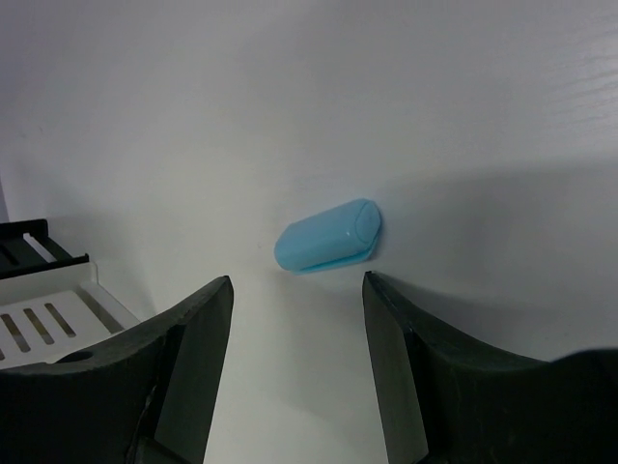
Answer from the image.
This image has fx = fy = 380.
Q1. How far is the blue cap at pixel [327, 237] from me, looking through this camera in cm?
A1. 13 cm.

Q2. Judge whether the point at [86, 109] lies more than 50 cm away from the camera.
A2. Nope.

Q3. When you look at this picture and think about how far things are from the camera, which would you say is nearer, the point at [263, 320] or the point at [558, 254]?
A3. The point at [558, 254].

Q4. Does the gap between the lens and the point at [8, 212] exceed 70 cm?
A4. Nope.

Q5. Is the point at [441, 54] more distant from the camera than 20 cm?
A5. Nope.

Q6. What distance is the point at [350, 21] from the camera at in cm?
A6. 14 cm.

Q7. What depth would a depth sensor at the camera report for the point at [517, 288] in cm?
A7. 12 cm.

